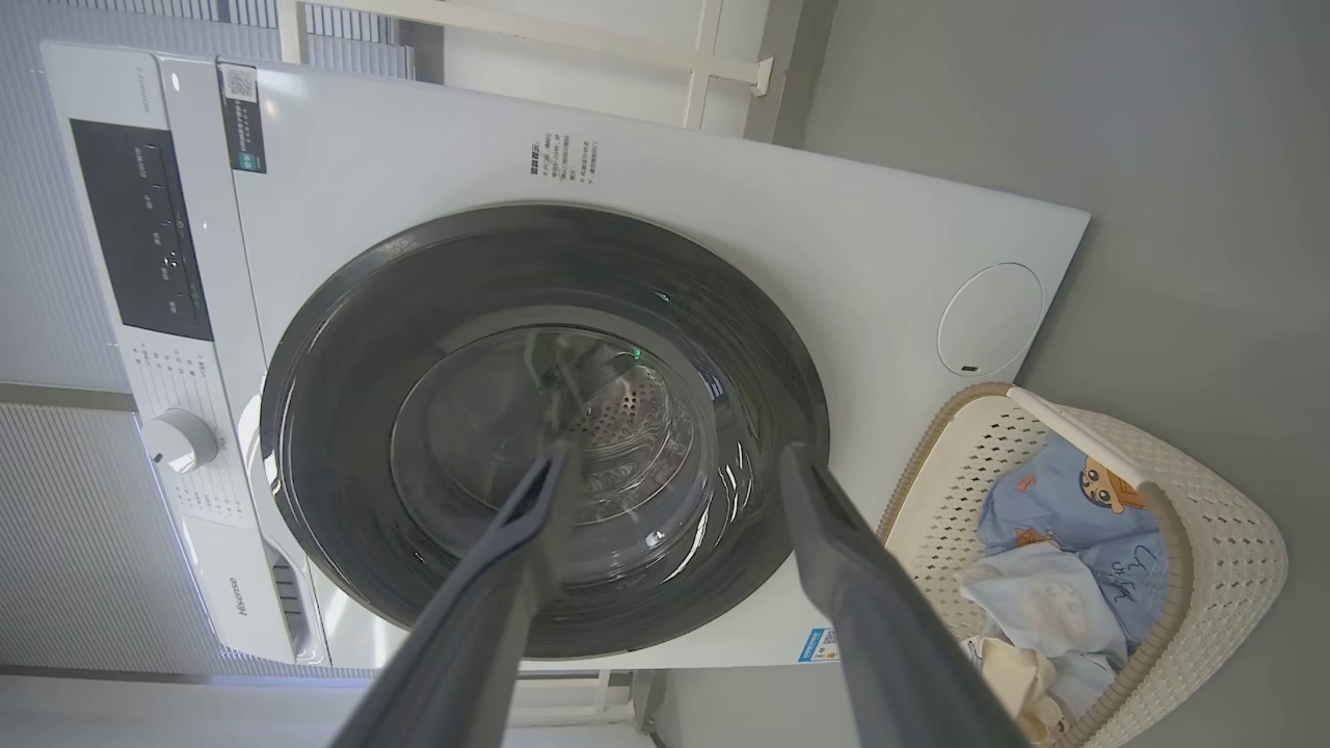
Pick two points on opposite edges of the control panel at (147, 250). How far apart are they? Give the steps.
Real size ~ 14.3 cm
Edge pixels: (120, 125), (166, 333)
Size in pixels = sqrt((166 - 120)**2 + (333 - 125)**2) = 213 px
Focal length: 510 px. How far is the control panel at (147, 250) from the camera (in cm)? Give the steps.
Depth = focal length * real size / size in pixels = 510 * 14.3 / 213 = 34.2 cm
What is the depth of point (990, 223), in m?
0.410
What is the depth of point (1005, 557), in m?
0.421
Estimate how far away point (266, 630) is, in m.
0.500
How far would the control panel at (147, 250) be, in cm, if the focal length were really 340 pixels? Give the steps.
Depth = focal length * real size / size in pixels = 340 * 14.3 / 213 = 22.8 cm
